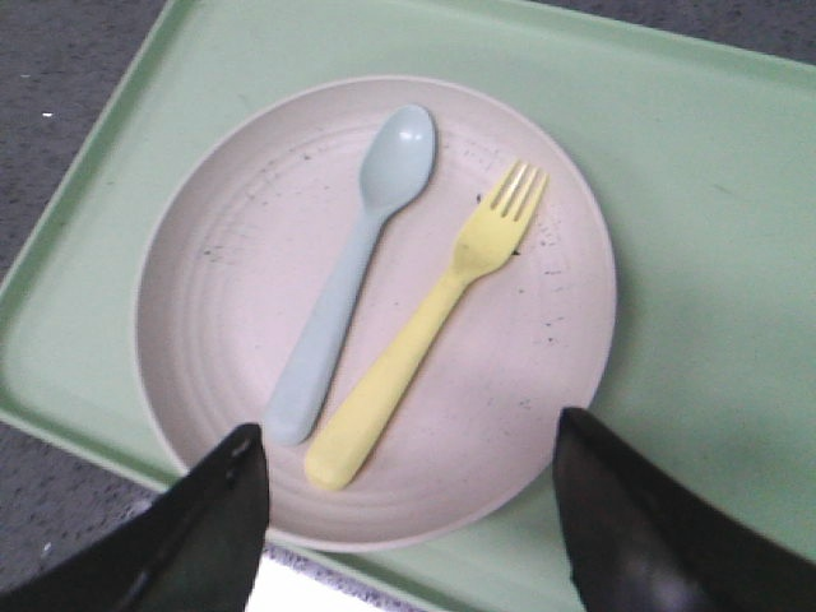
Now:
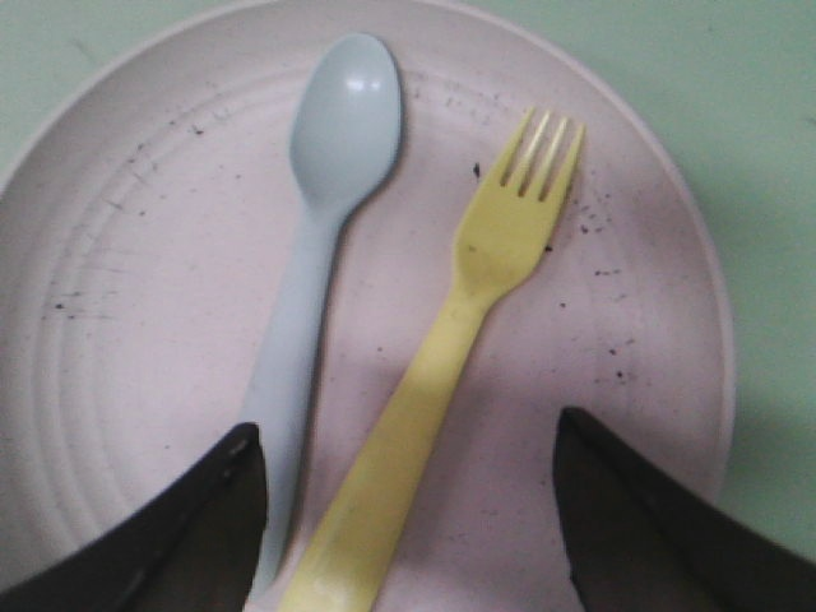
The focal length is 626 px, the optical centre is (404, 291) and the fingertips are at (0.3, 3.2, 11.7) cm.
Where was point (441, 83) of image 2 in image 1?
[463, 140]
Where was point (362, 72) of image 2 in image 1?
[411, 128]
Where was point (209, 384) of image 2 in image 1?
[287, 311]
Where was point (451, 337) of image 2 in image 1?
[441, 298]
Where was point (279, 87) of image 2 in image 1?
[360, 134]
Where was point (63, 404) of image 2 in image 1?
[200, 312]
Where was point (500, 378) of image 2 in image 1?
[471, 332]
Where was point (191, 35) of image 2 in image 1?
[312, 98]
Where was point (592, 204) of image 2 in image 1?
[549, 227]
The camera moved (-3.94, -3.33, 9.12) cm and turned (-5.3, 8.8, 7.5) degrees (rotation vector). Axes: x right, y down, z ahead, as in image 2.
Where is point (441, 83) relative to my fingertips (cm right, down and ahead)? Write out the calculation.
Same point in image 1: (463, 140)
Lens distortion: small
With the camera's turn undone = (463, 140) rotated by (5.3, -8.8, -7.5) degrees = (342, 77)
Shift in x = 342 − 441 = -99 px
Pixels from centre = 342 − 404 = -62 px
Depth = (focal length × move right − pixels from centre × move ahead) ÷ shift = (626 × (-3.94) − (-62) × 9.12) ÷ (-99) = (-2466.44 − (-565.44)) ÷ (-99) = -1901 ÷ (-99) = 19.2 cm
Right of the camera = (x − centre x) × depth ÷ focal length = (441 − 404) × 19.2 ÷ 626 = 1.1 cm
Down from the camera = (y − centre y) × depth ÷ focal length = (83 − 291) × 19.2 ÷ 626 = -6.4 cm
Offset = (right, down, depth) − fingertips = (1.1, -6.4, 19.2) − (0.3, 3.2, 11.7) = (0.8, -9.6, 7.5) cm
Between the fingers? no
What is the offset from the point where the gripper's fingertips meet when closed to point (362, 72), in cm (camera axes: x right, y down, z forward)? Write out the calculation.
Same point in image 1: (411, 128)
Lens distortion: small
With the camera's turn undone = (411, 128) rotated by (5.3, -8.8, -7.5) degrees = (287, 69)
Shift in x = 287 − 362 = -75 px
Pixels from centre = 287 − 404 = -117 px
Depth = (focal length × move right − pixels from centre × move ahead) ÷ shift = (626 × (-3.94) − (-117) × 9.12) ÷ (-75) = (-2466.44 − (-1067.04)) ÷ (-75) = -1399.4 ÷ (-75) = 18.7 cm
Right of the camera = (x − centre x) × depth ÷ focal length = (362 − 404) × 18.7 ÷ 626 = -1.3 cm
Down from the camera = (y − centre y) × depth ÷ focal length = (72 − 291) × 18.7 ÷ 626 = -6.5 cm
Offset = (right, down, depth) − fingertips = (-1.3, -6.5, 18.7) − (0.3, 3.2, 11.7) = (-1.6, -9.7, 7.0) cm
Between the fingers? no
